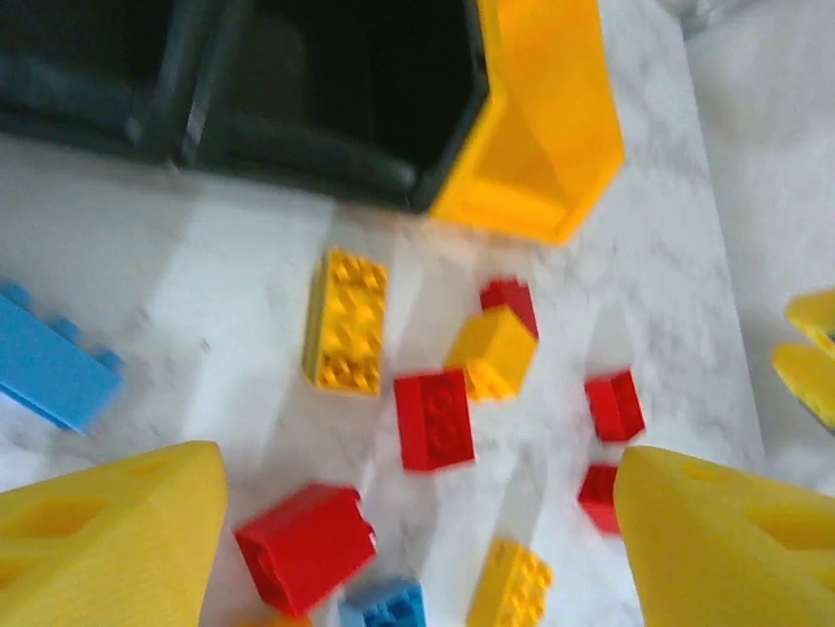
Measured sideways from the fingers, the position of the yellow-orange brick at (493,349) is 37 mm right.
Measured sideways from the fingers, the position of the light blue lego at (389,604) is 14 mm left.
Measured sideways from the fingers, the position of the yellow-orange lego at (346,307) is 34 mm left.
Measured sideways from the fingers, the position of the yellow bin at (540,156) is 79 mm right.
Measured from the camera, the yellow-orange brick at (493,349) is 270 mm away.
